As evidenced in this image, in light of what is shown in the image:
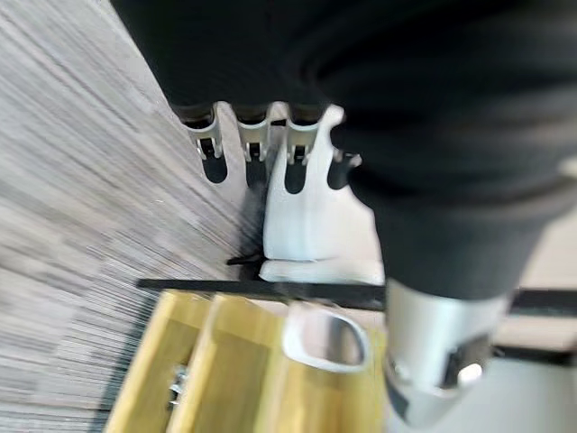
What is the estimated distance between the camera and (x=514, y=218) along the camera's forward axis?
2.42 inches

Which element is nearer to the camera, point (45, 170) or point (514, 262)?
point (514, 262)

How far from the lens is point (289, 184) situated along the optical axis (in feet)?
0.586

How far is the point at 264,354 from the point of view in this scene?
0.626 meters

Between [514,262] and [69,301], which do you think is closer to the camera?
[514,262]

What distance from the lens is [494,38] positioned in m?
0.045

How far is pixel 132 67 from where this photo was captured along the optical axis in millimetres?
738

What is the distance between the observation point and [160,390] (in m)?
0.639

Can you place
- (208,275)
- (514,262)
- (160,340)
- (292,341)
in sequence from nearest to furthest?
1. (514,262)
2. (292,341)
3. (160,340)
4. (208,275)

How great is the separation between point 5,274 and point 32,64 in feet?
1.401

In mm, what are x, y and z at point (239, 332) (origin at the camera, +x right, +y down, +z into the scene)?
(-113, 208, 592)

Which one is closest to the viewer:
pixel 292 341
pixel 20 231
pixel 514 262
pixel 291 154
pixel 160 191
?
pixel 514 262

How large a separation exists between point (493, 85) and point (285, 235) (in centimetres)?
82.2

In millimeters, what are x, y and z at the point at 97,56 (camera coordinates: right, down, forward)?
(-468, -429, 668)

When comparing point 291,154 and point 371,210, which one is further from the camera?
point 291,154

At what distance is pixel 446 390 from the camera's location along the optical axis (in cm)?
9.1

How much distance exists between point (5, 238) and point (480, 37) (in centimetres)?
74.0

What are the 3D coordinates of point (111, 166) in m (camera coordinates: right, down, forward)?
(-0.441, -0.165, 0.682)

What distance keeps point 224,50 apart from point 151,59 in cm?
2.3

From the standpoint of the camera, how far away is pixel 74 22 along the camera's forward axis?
2.061 feet

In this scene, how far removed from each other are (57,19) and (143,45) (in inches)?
32.54

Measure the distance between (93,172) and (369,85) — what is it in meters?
0.768

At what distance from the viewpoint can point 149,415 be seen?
61.5 cm
